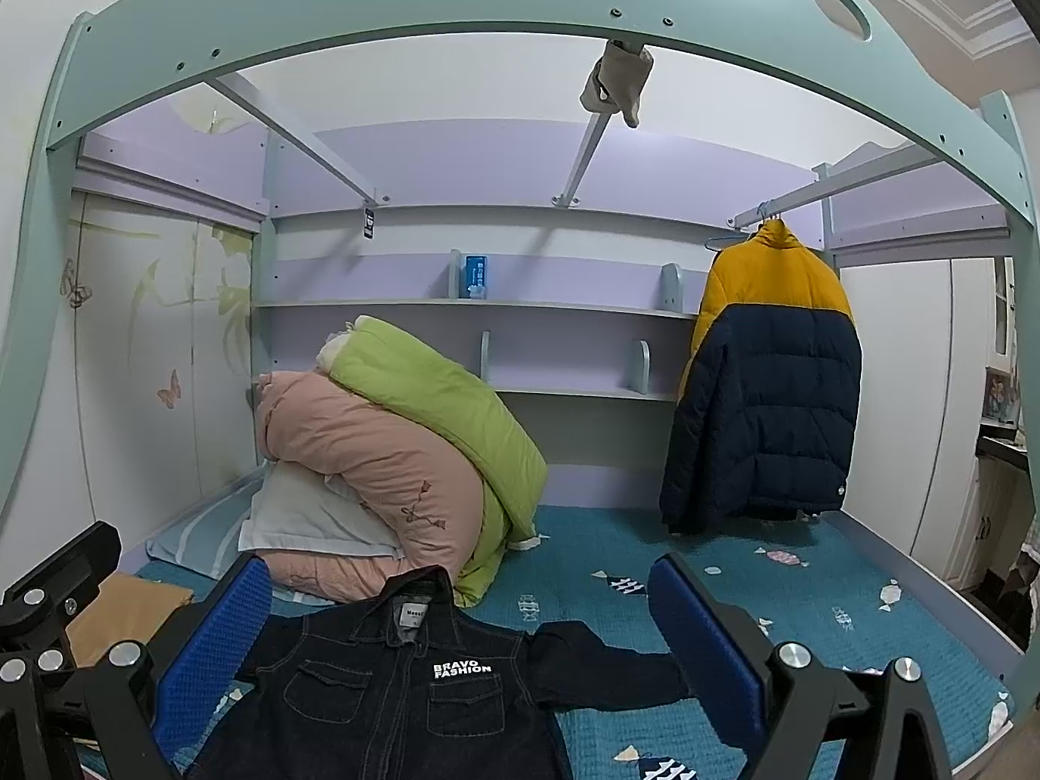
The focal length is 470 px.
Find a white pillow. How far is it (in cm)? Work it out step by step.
Pixel: (296, 512)
Edge pixels: (320, 552), (324, 477)
Apparent span = √((324 − 320)² + (552 − 477)²) = 75 px
True span ≈ 15.7 cm
Distance from the camera = focal length × true span / apparent span = 470 × 15.7 / 75 = 98.4 cm
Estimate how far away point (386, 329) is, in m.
1.062
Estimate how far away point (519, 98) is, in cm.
118.6
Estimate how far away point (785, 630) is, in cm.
72.9
